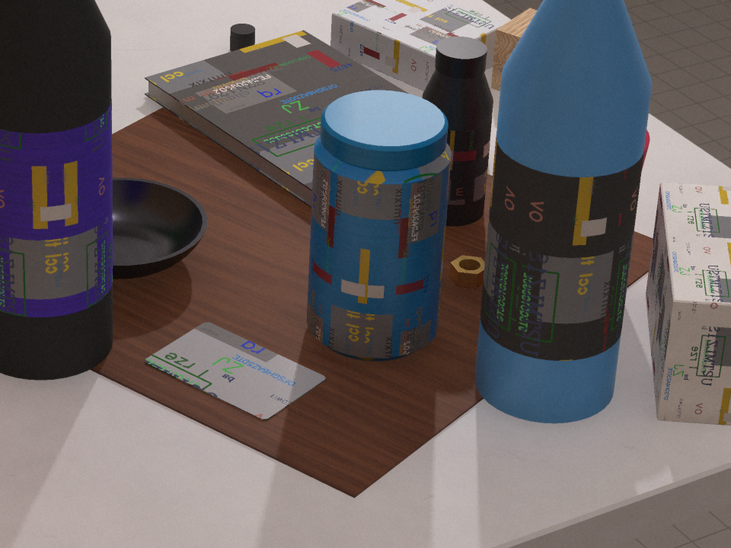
Of the bottle at (x=466, y=121) and the cap at (x=241, y=36), which sits deeper in the scene?
Answer:
The farther one is the cap.
the camera and the box at (x=406, y=35) less than 3 m apart?
Answer:
yes
The cap at (x=241, y=36) is how far from the box at (x=406, y=35), in metres?
Answer:
Estimated: 0.11 m.
Work out how far the jar at (x=378, y=224) is from the camera's viewpoint. Report lengths in metres.
Answer:
It's roughly 1.27 m from the lens.
